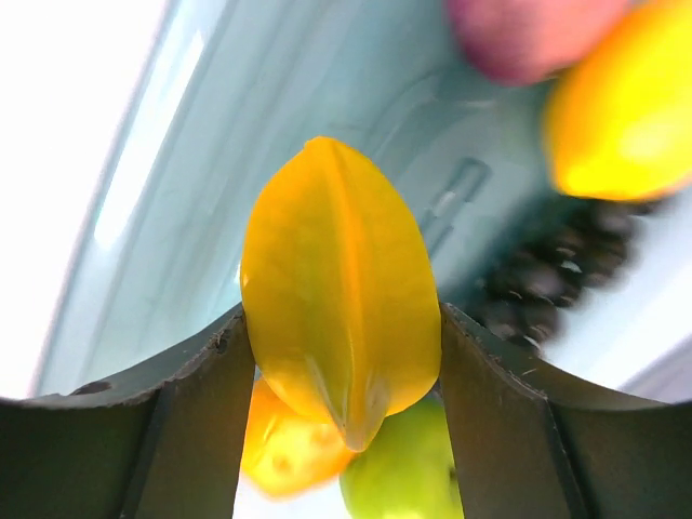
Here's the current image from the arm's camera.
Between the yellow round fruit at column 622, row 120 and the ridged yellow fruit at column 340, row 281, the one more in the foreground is the ridged yellow fruit.
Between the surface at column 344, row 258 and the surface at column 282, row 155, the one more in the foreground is the surface at column 344, row 258.
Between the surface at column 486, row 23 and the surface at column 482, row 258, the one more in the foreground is the surface at column 486, row 23.
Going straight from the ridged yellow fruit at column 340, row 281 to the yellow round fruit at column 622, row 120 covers 121 millimeters.
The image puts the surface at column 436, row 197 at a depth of 217 millimeters.
